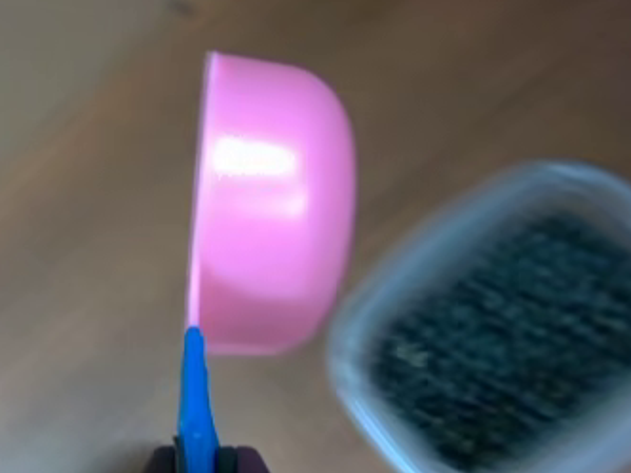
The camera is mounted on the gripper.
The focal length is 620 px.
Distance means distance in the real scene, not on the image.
Prompt: How long would a straight line from pixel (50,443) to pixel (548,312) be? Round it. Say it as you would aloud.
Response: thirty-two centimetres

Prompt: what is distance of pixel (105,358) to the camera
Round it. Say it as you would aloud.
Response: forty-one centimetres

Prompt: Assess if pixel (576,301) is at a larger distance from the camera than pixel (318,346).
Response: no

Prompt: Find the distance between pixel (105,358) and pixel (318,346). Round it. Say it as you would aloud.
Response: fifteen centimetres

Prompt: which one closer to camera, pixel (548,312) or pixel (130,456)?
Response: pixel (548,312)

Prompt: How far would I have to move to get from pixel (576,301) to pixel (358,132) in a straight line? Round it. Say it as you would aloud.
Response: seventeen centimetres

